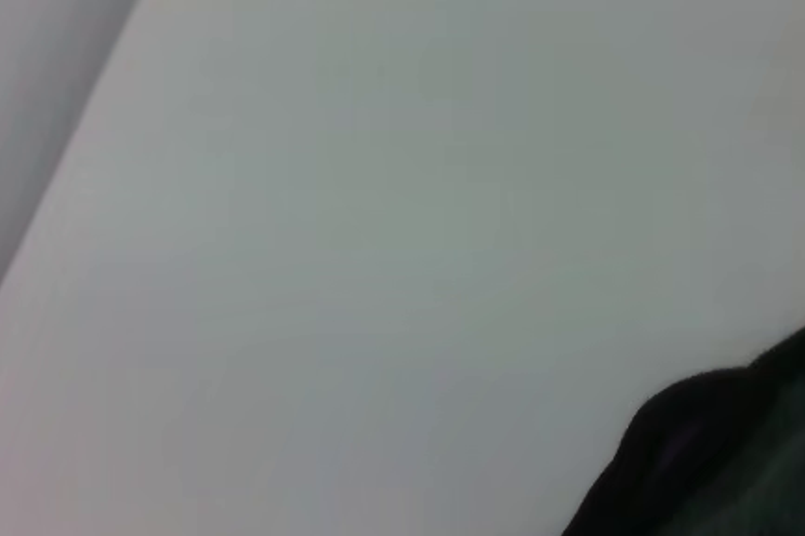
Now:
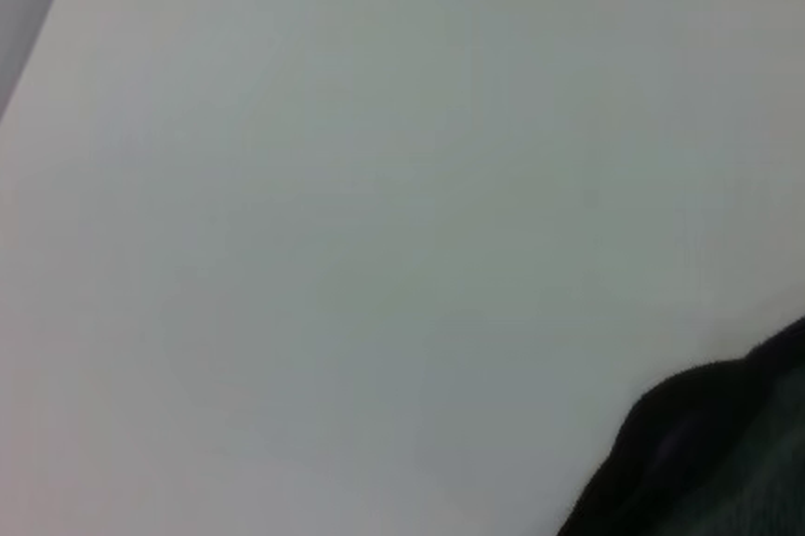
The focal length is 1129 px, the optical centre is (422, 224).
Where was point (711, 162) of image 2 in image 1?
[747, 321]
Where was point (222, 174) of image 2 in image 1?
[235, 319]
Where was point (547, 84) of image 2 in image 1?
[571, 231]
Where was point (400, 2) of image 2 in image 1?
[419, 142]
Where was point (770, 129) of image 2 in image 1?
out of view
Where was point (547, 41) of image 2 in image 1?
[571, 185]
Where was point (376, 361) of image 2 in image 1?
[392, 530]
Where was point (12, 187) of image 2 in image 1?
[23, 328]
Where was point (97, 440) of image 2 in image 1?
out of view
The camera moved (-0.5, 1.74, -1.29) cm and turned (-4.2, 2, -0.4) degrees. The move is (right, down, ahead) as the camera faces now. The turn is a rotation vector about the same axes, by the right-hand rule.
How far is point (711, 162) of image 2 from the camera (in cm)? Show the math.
Same point in image 1: (747, 321)
Lens distortion: small
Without the rotation = (747, 321) rotated by (4.2, -2, 0.4) degrees = (703, 240)
Shift in y = 240 - 162 = 78 px
Pixels from centre = 240 - 224 = 16 px
Depth = (focal length * move down - pixels from centre * move ahead) / shift = (1129 * 1.74 - 16 * (-1.29)) / 78 = (1964.46 - (-20.64)) / 78 = 1985.1 / 78 = 25.4 cm
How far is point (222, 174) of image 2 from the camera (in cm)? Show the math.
Same point in image 1: (235, 319)
Lens distortion: small
Without the rotation = (235, 319) rotated by (4.2, -2, 0.4) degrees = (195, 235)
Shift in y = 235 - 174 = 61 px
Pixels from centre = 235 - 224 = 11 px
Depth = (focal length * move down - pixels from centre * move ahead) / shift = (1129 * 1.74 - 11 * (-1.29)) / 61 = (1964.46 - (-14.19)) / 61 = 1978.65 / 61 = 32.4 cm
